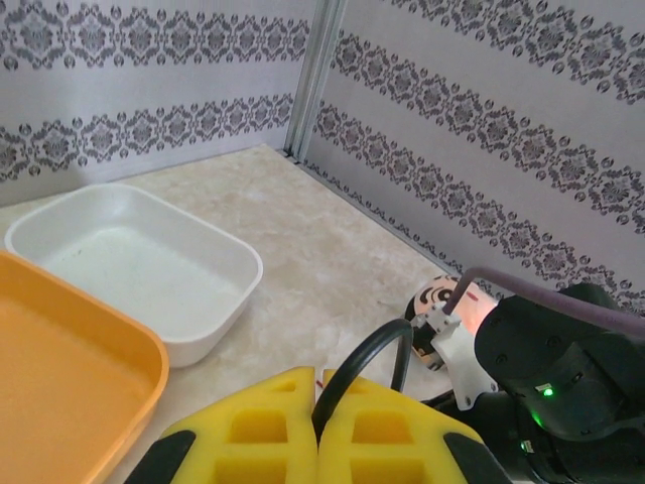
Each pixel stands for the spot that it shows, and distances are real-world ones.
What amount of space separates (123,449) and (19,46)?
425 millimetres

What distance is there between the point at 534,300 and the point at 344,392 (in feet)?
0.55

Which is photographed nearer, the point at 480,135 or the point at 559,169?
the point at 559,169

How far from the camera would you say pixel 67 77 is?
18.53 inches

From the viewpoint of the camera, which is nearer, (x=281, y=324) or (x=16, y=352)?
(x=16, y=352)

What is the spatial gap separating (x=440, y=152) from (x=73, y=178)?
567mm

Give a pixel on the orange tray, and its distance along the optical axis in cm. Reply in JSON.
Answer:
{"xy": [71, 352], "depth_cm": 37.3}

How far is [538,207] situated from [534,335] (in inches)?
18.46

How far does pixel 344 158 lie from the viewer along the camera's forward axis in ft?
2.65

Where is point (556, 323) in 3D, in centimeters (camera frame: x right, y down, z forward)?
(12.0, 3.9, 19.6)

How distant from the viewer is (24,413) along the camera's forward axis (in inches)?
12.86

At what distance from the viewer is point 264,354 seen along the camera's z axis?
1.434 feet

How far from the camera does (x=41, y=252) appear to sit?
43.4 centimetres

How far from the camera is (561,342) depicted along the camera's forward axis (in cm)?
18.7

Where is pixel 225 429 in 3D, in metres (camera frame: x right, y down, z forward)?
(-0.015, 0.031, 0.066)

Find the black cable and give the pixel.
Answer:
[356,361]

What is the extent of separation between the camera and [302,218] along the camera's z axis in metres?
0.65

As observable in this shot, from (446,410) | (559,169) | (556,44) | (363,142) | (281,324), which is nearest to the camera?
(446,410)

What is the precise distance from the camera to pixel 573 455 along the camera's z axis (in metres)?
0.22
